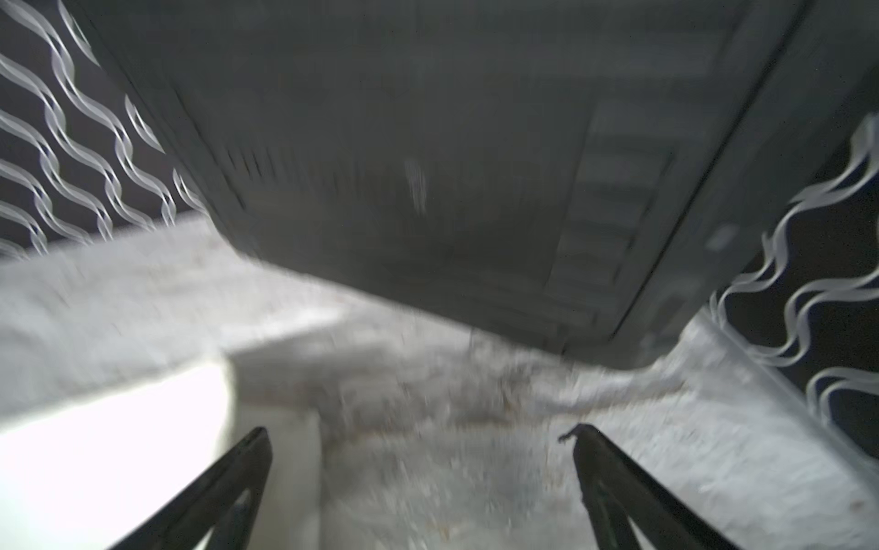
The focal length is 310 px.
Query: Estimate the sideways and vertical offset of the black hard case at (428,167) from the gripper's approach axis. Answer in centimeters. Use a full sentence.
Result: The alignment correction needed for the black hard case at (428,167) in the gripper frame is 0.1 cm to the left and 6.2 cm up.
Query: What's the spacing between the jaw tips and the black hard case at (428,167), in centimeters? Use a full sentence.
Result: The Euclidean distance from the gripper fingertips to the black hard case at (428,167) is 11.5 cm.
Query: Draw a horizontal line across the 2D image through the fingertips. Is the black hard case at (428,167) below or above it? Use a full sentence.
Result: In the 2D image, the black hard case at (428,167) is above the fingertips.
